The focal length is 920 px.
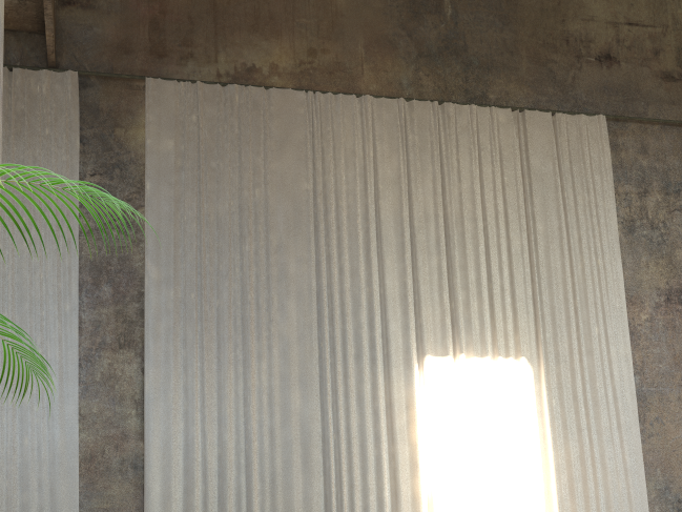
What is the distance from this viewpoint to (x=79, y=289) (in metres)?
13.2

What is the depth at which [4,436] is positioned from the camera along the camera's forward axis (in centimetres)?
1202

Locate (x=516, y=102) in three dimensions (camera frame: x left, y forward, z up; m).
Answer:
(-2.91, 16.27, 2.50)

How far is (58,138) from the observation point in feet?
45.1

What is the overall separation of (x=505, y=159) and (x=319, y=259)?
12.1 ft

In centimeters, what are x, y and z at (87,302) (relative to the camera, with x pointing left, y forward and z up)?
(361, 1315, -65)

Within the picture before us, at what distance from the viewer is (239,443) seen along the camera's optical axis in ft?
42.1

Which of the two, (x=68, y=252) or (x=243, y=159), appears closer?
(x=68, y=252)

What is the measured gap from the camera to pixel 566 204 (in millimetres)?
15586

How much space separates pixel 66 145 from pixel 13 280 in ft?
7.19

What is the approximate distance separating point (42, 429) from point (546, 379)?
7.64 metres

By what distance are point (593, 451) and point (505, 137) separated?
529 cm

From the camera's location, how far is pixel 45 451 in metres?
12.1

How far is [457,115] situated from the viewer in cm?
1567

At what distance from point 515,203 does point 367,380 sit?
3.97 m

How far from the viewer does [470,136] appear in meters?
15.6

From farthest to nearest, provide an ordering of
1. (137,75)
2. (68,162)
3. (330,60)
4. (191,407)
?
(330,60) → (137,75) → (68,162) → (191,407)

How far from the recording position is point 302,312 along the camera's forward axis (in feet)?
45.1

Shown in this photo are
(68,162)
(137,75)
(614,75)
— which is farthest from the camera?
(614,75)

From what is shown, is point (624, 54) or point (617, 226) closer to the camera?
point (617, 226)

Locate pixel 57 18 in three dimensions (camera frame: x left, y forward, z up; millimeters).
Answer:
(4280, 14592, 3519)

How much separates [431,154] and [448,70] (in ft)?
5.44

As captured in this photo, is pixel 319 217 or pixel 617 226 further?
pixel 617 226
